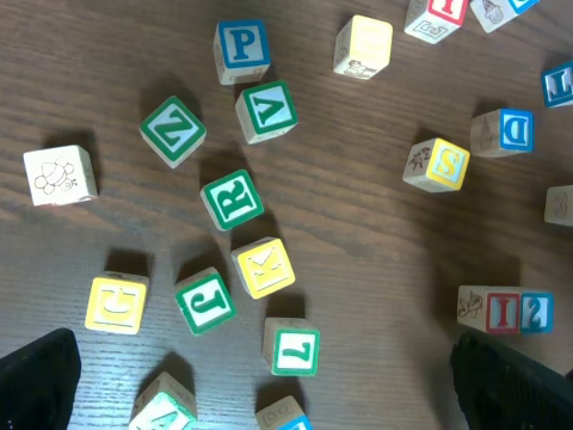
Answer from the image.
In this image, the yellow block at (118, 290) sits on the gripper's left.
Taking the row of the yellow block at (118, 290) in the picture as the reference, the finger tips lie below it.
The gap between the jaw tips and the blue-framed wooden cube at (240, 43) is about 205 millimeters.
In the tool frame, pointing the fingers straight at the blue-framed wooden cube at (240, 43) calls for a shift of 14 millimeters to the left and 62 millimeters up.
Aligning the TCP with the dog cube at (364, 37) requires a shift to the right.
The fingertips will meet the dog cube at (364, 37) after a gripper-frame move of 69 millimeters to the right, 65 millimeters up and 218 millimeters forward.
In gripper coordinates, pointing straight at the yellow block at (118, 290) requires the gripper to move down.
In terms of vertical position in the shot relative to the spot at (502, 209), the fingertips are further down.
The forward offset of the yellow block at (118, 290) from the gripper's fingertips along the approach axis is 111 millimeters.
